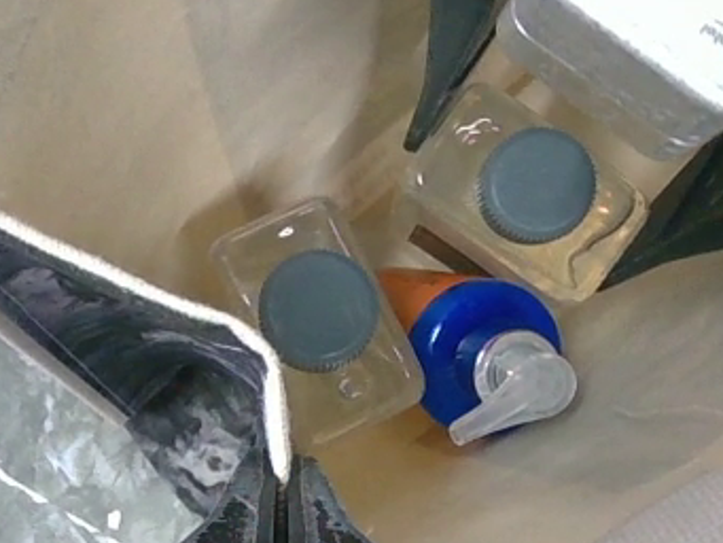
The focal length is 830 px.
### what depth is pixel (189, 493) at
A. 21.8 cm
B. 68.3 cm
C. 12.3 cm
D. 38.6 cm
D

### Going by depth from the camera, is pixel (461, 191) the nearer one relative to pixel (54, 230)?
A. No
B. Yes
A

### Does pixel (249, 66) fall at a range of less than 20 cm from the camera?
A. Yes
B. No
B

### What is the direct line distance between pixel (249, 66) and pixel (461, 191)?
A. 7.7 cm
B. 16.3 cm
A

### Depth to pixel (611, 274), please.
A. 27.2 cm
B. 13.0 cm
A

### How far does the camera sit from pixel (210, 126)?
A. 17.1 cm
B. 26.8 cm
B

